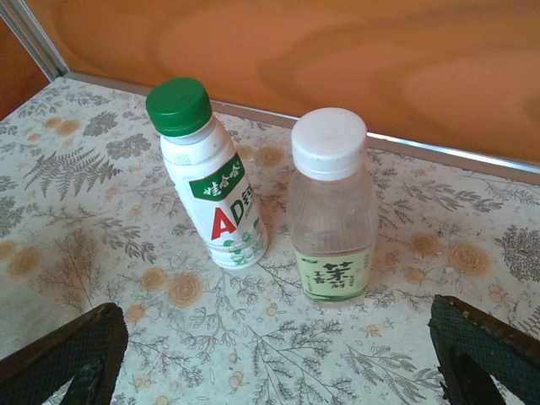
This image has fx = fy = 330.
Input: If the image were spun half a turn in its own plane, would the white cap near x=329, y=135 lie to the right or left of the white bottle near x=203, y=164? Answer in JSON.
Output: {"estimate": "left"}
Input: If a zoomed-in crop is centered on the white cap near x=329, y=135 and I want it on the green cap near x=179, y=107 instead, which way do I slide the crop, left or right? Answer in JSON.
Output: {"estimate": "left"}
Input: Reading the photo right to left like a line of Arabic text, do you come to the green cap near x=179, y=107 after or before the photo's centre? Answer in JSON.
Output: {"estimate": "after"}
